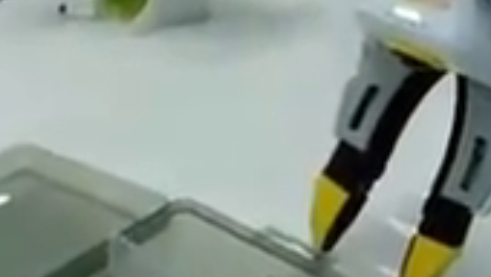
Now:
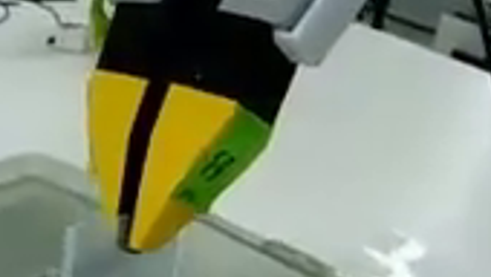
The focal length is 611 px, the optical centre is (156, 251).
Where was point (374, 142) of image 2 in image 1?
hidden
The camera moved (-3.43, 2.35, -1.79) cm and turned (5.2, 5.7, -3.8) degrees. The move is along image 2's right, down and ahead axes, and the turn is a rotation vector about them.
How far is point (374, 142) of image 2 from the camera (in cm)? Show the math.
Same point in image 1: hidden, so can't triangulate
Estimated depth ≈ 64.0 cm
